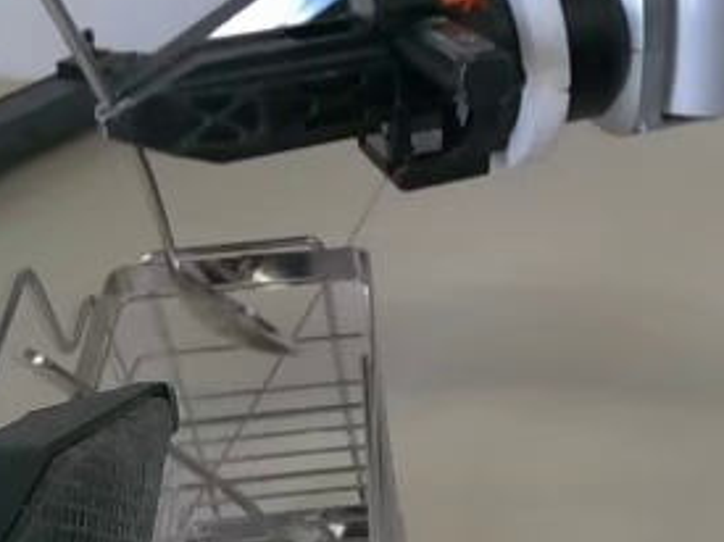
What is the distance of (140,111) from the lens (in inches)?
10.35

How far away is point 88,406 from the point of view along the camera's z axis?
0.303 feet

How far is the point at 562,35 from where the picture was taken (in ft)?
0.89

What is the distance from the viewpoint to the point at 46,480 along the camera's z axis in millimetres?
75

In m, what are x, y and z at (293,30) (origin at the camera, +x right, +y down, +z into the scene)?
(-0.017, -0.062, 0.275)

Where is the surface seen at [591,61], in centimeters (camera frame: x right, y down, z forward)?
(6.3, -5.7, 28.6)

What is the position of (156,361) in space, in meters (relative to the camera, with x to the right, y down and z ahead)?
(-0.067, 0.030, 0.347)

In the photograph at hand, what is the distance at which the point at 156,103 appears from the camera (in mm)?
262

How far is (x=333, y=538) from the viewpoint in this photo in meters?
0.37

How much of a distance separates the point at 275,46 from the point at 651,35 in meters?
0.10

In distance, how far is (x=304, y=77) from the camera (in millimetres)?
268

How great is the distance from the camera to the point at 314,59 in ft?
0.88

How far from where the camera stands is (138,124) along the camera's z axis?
0.26 m
